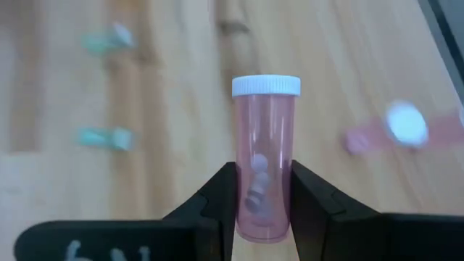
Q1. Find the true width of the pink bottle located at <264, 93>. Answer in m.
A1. About 0.022 m

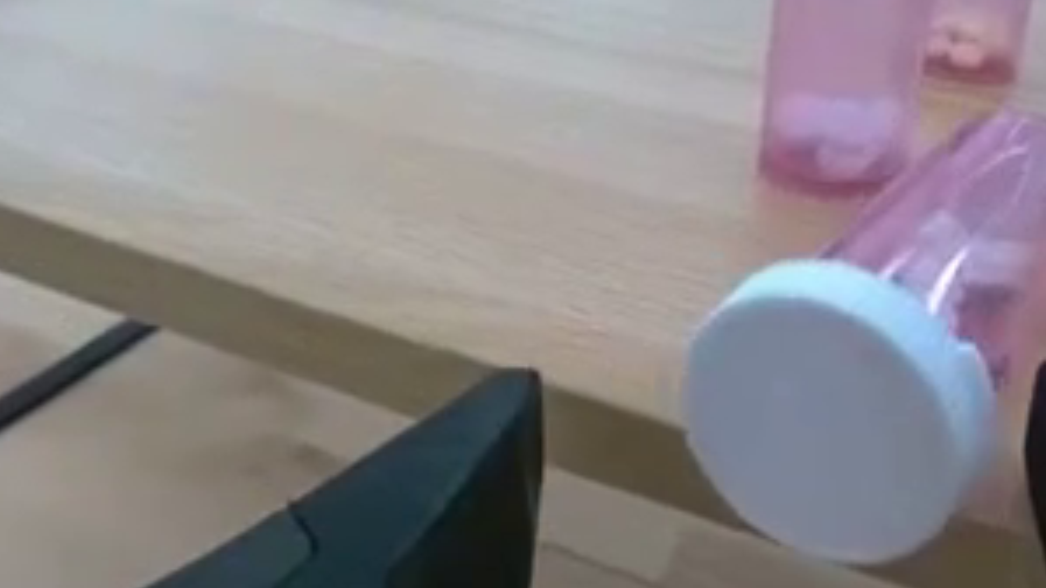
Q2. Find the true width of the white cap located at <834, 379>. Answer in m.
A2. About 0.024 m

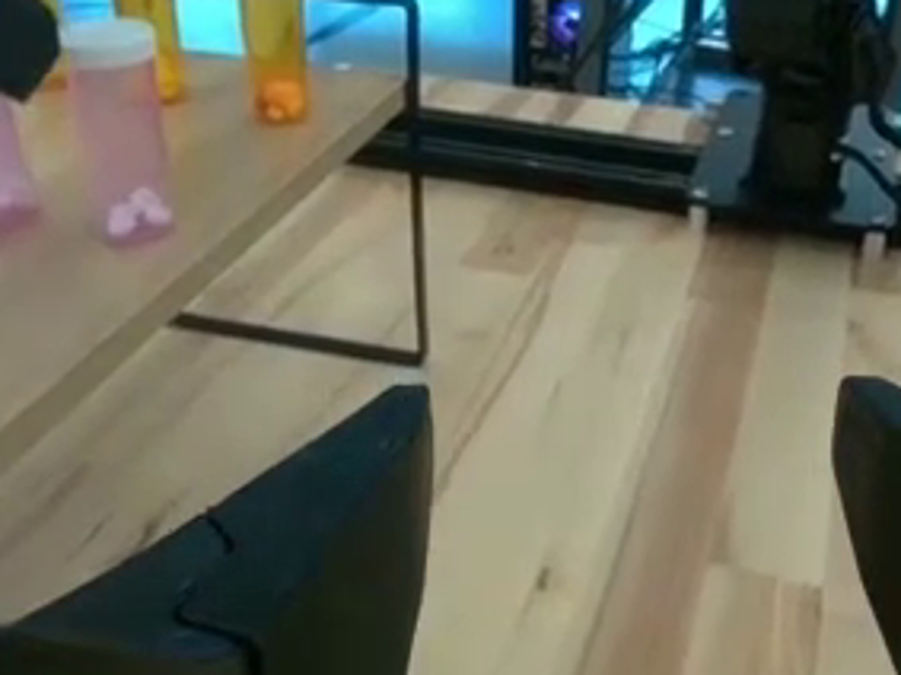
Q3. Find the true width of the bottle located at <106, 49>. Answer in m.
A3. About 0.022 m

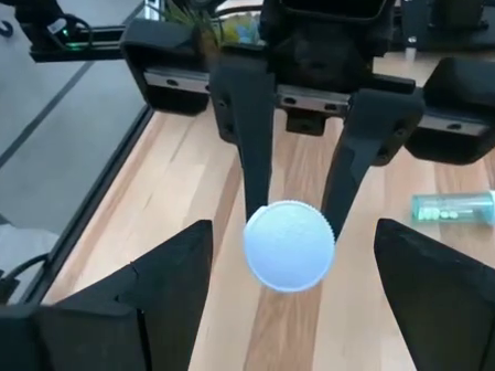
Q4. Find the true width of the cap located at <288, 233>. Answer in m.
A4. About 0.026 m

